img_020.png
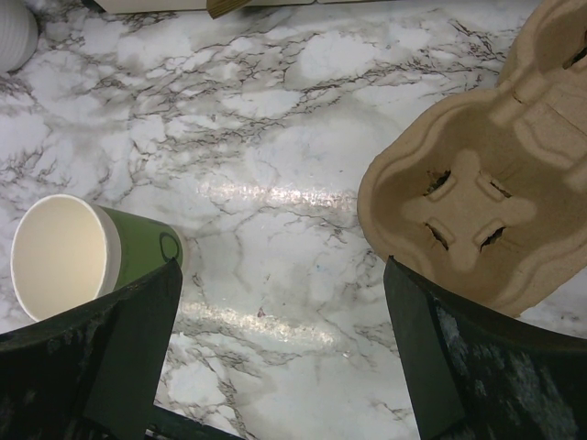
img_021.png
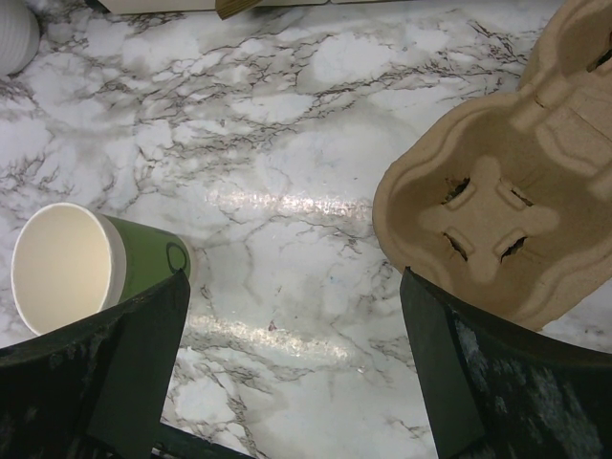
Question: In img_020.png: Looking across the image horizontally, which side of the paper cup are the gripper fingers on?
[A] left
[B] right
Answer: [B]

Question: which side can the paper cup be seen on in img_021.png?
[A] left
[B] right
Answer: [A]

